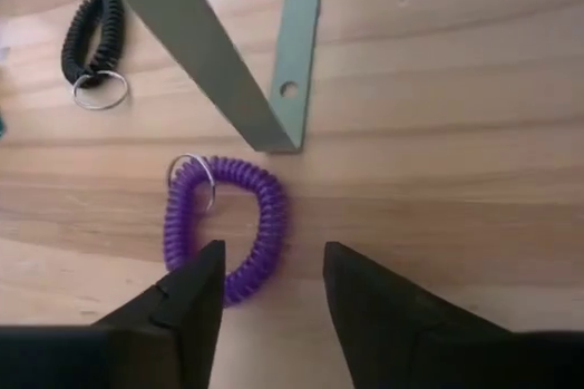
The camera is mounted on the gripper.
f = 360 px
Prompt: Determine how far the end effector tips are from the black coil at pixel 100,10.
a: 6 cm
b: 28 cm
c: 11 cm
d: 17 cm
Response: d: 17 cm

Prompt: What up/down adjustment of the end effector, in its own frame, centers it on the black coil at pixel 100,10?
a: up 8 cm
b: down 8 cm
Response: a: up 8 cm

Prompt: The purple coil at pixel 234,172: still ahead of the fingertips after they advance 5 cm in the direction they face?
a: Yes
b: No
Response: b: No

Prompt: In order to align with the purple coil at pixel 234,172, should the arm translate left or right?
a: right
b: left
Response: b: left

